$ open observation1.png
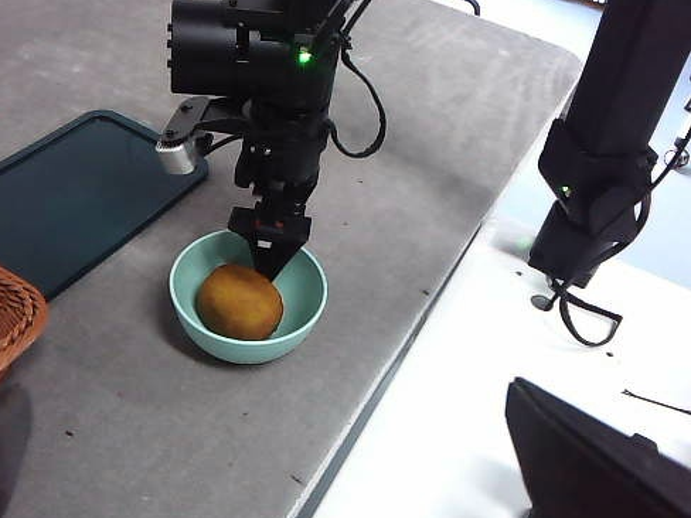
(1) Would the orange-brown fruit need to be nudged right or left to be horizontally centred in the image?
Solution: right
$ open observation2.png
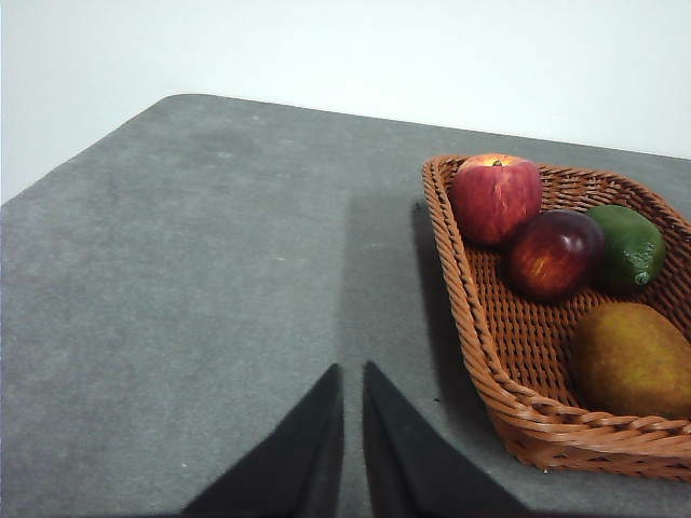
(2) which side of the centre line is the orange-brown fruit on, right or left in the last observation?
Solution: right
